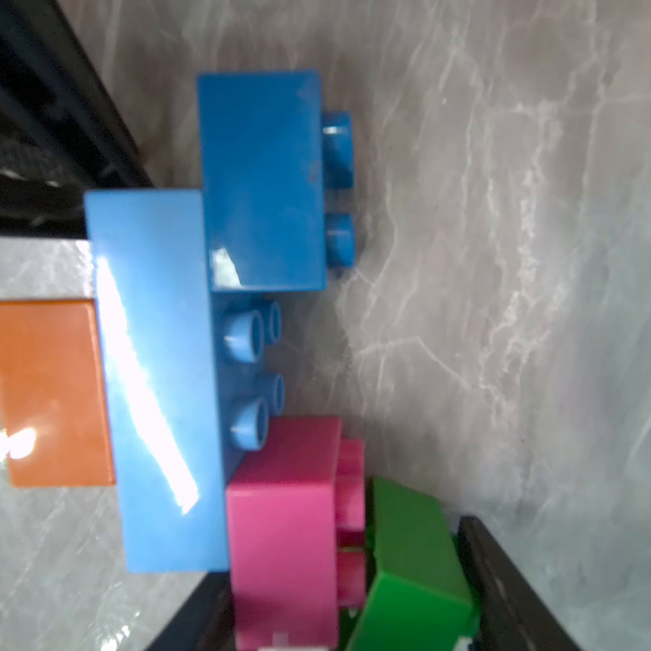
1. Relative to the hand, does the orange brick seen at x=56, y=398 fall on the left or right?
left
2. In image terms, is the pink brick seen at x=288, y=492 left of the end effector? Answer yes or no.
yes
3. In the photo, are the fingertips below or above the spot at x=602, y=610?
above
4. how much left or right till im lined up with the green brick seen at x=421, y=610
right 10 millimetres
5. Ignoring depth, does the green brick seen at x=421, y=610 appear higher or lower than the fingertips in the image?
lower
